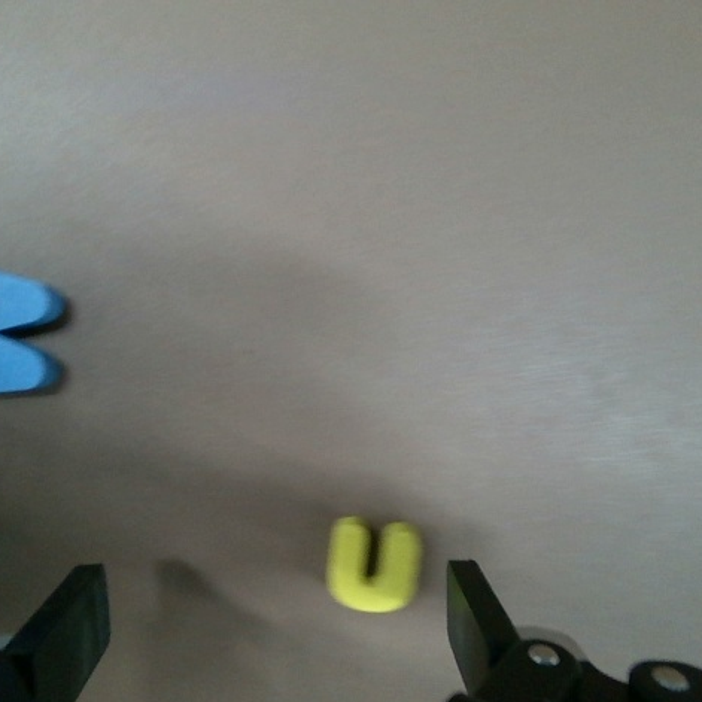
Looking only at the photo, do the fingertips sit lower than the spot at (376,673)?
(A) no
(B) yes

(A) no

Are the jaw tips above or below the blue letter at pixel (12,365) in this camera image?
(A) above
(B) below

(B) below

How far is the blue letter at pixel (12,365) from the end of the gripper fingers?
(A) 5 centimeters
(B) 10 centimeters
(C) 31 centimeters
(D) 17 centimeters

(B) 10 centimeters

